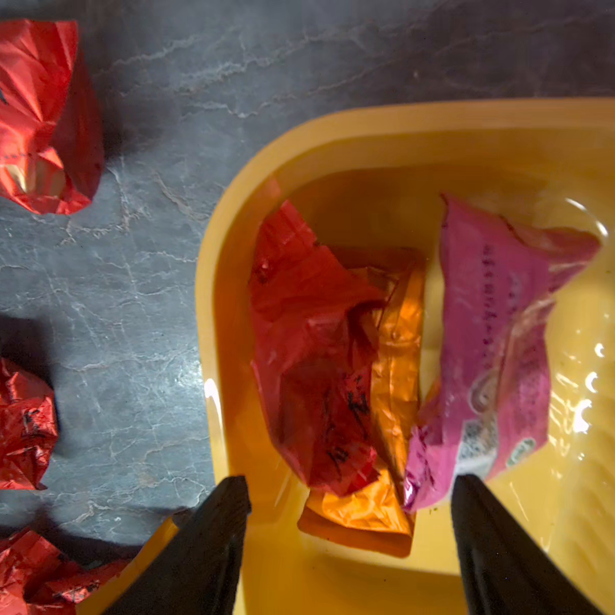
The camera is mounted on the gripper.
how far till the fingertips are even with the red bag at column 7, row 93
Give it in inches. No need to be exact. Close to 3 inches.
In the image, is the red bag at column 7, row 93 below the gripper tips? No.
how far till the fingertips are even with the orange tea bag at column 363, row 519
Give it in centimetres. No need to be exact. It's 4 centimetres.
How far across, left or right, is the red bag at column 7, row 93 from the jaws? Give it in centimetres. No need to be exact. Probably 12 centimetres left.
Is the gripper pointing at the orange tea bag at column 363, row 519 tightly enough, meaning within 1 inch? No.
